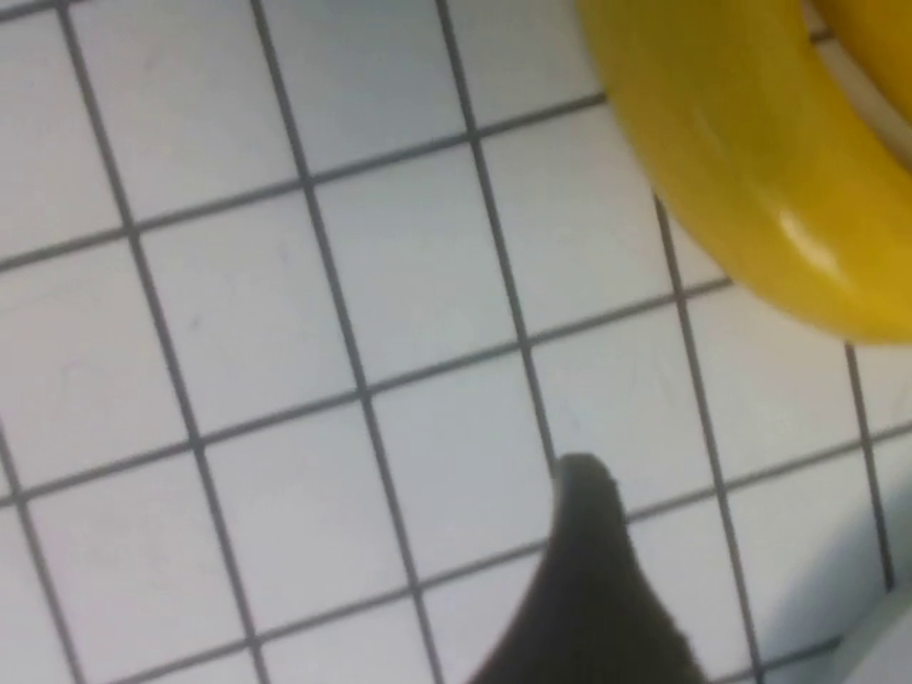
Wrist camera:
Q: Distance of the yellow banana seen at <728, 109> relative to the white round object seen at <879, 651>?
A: 151 millimetres
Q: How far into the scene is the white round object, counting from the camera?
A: 229 millimetres
